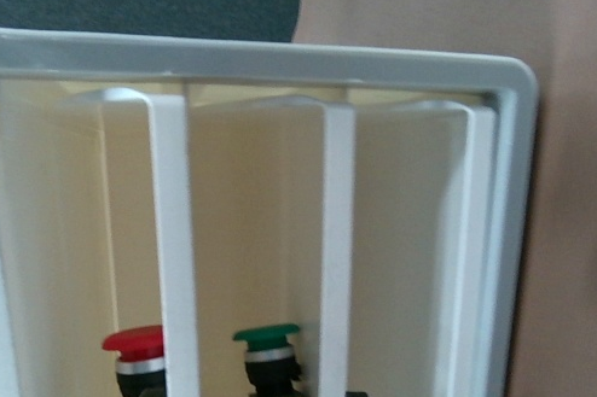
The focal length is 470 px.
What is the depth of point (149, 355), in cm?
24.5
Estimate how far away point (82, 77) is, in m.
0.153
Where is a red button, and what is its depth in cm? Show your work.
Pixel: (138, 344)
Edges: (131, 328), (136, 360)
Size in pixels = √((136 - 131)² + (360 - 328)²) = 32 px
Actual size ≈ 1.8 cm
Distance = focal length · actual size / size in pixels = 470 · 1.8 / 32 = 26.4 cm
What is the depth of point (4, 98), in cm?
16.3
